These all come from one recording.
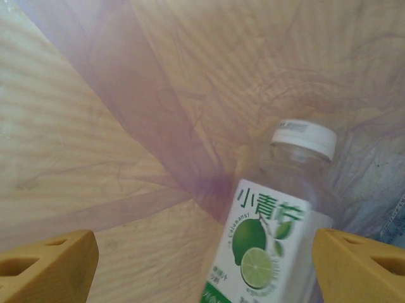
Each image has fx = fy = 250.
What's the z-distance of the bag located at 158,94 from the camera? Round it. 0.11m
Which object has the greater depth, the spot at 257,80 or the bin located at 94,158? The spot at 257,80
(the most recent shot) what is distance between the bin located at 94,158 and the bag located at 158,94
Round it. 0.04m
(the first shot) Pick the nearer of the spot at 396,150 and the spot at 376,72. The spot at 376,72
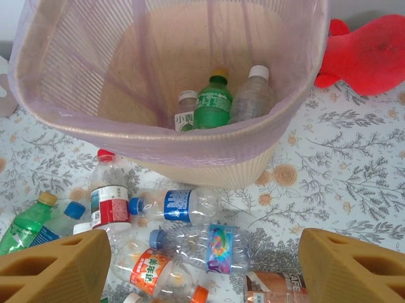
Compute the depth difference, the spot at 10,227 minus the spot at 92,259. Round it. 0.35m
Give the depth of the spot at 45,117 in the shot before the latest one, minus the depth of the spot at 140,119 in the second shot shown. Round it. -0.32m
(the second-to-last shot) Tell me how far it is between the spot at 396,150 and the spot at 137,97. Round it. 0.17m
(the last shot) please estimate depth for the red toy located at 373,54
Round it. 0.39m
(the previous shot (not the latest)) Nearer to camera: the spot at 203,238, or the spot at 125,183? The spot at 125,183
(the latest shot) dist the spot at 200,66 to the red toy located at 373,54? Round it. 0.28m
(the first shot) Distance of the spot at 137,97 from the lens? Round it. 0.10m
